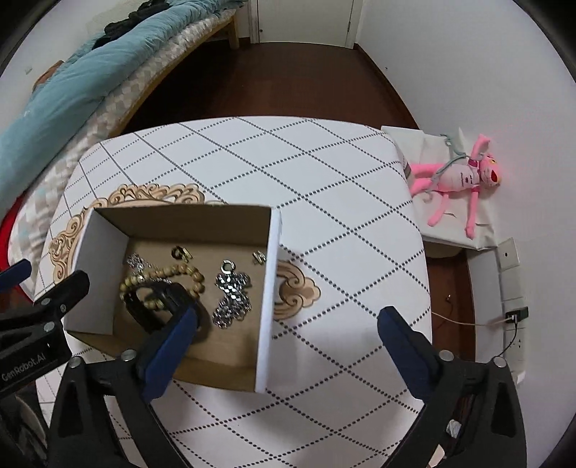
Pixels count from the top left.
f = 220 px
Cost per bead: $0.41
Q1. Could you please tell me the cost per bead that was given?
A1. The cost given is $0.41 per bead.

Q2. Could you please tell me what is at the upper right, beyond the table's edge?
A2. It is a pink toy lying on a white surface.

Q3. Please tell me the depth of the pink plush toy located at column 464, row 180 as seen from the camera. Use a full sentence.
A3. The pink plush toy located at column 464, row 180 sits 18.9 inches from the camera.

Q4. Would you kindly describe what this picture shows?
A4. The picture shows a robot gripper's view of a room, with an open box of small accessories on a patterned table, a bed to the left and a pink toy to the right.

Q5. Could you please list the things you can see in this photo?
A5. I can see an open box holding bracelet-like items, a table with a patterned cover, a pink toy, a bed, wall sockets with a cable, and black gripper fingers.

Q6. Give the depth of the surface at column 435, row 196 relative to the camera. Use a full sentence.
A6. The camera depth at the surface at column 435, row 196 is 22.4 inches.

